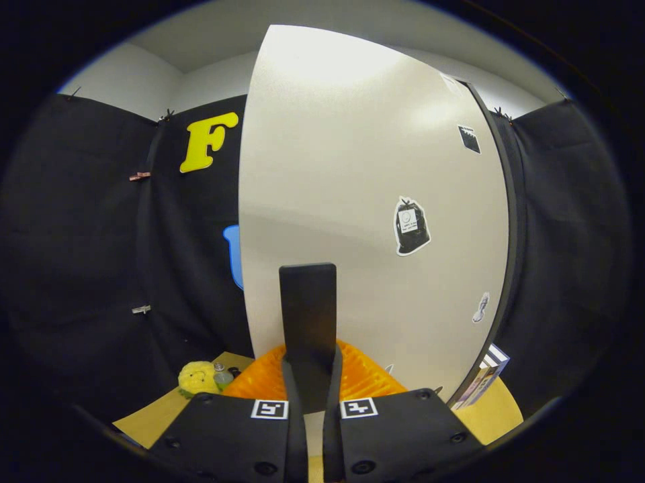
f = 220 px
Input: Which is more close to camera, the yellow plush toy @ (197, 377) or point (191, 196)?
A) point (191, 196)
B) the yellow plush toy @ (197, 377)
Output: B
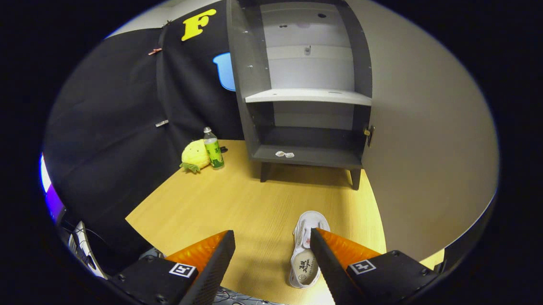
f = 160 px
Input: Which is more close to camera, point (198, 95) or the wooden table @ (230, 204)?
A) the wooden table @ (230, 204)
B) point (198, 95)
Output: A
